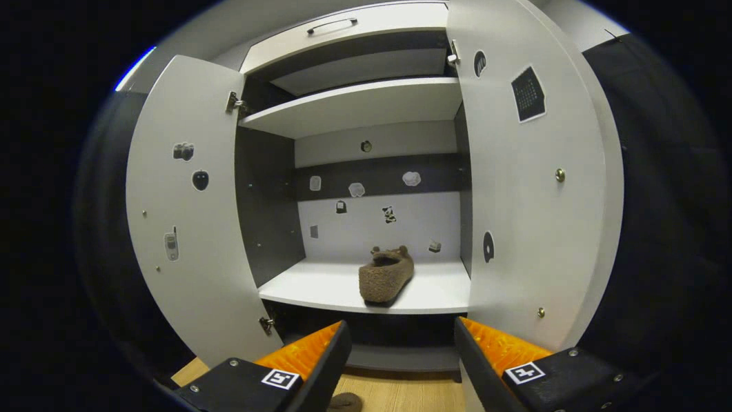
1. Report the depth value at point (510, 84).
~126 millimeters.
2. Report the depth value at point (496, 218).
~211 millimeters.
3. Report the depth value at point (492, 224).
~222 millimeters.
